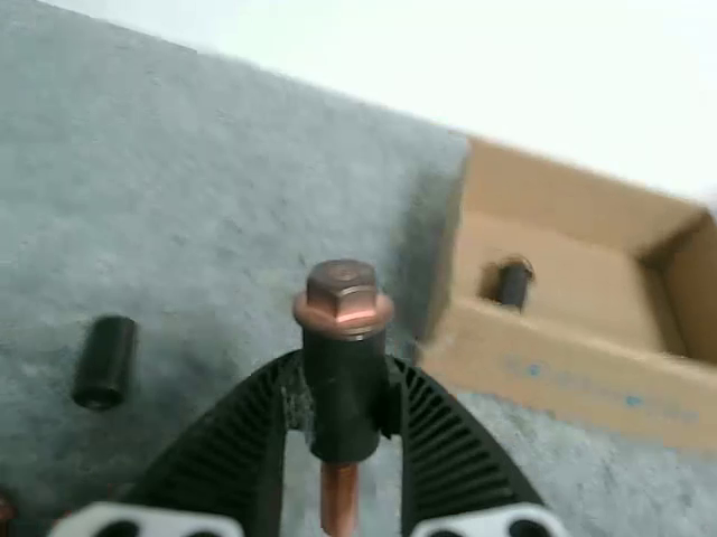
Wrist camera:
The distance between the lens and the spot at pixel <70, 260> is 23.4 centimeters.
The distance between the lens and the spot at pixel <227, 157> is 32.4 centimeters.
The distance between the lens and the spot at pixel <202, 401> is 19.7 centimeters.
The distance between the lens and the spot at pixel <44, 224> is 24.7 centimeters.
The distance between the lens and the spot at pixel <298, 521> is 17.3 centimeters.
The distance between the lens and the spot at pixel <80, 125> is 31.4 centimeters.
